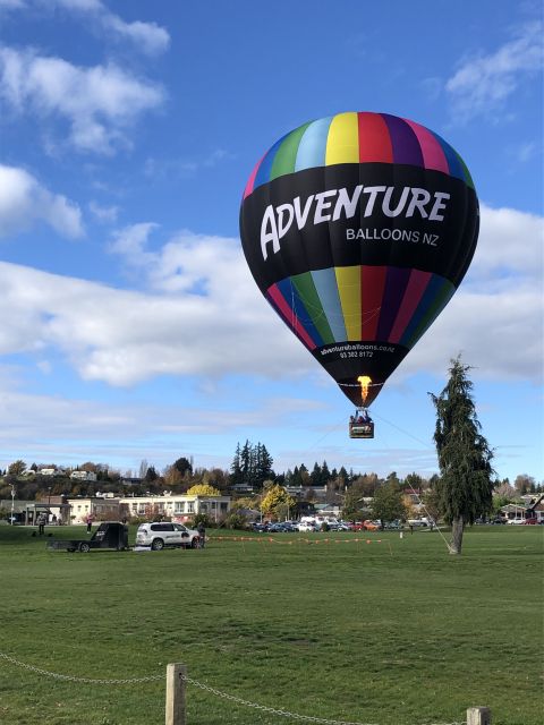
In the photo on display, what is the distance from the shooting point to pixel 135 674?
12.5m

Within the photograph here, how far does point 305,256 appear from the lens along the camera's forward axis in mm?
25609

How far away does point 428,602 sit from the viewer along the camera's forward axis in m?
21.5

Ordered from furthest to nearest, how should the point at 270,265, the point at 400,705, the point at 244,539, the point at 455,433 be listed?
the point at 244,539 > the point at 455,433 > the point at 270,265 > the point at 400,705

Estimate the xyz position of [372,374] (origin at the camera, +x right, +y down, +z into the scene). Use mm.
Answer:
(3351, 398, 26312)

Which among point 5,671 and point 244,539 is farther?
point 244,539

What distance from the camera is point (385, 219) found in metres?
24.9

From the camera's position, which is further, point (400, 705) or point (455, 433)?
point (455, 433)

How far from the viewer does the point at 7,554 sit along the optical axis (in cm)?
4116

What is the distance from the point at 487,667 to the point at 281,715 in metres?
4.79

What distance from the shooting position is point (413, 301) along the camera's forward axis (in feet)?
85.8

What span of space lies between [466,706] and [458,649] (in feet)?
12.6

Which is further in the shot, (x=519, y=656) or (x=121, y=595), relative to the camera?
(x=121, y=595)

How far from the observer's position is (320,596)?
878 inches

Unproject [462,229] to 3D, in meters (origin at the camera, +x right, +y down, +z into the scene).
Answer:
(6.44, -4.49, 26.58)

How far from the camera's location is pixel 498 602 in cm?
2188

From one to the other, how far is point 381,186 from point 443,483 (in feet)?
79.1

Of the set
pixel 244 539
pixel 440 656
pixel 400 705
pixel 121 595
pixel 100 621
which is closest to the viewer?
pixel 400 705

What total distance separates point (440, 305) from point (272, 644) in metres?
15.4

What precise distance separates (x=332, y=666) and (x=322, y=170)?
16.6m

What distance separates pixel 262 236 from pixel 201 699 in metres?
18.2

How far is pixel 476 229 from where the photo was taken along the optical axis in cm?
2805

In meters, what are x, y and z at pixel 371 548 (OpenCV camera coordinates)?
(6.13, 11.52, 48.69)
